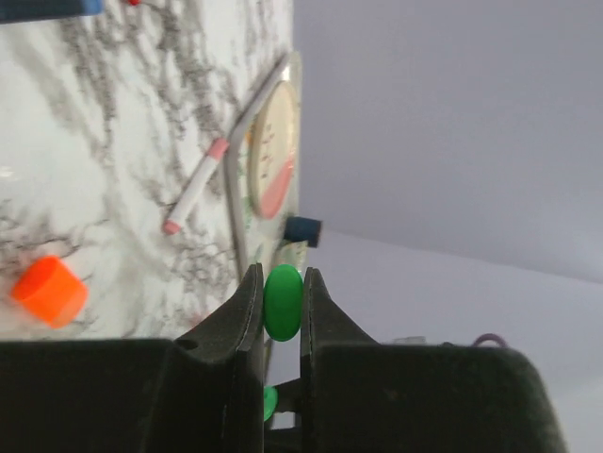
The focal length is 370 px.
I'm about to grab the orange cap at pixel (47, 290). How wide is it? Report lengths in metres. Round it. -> 0.03 m
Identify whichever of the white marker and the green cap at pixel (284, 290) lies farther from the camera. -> the white marker
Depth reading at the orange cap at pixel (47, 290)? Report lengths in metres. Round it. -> 0.18 m
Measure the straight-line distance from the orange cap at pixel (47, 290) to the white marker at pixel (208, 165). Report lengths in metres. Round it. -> 0.20 m
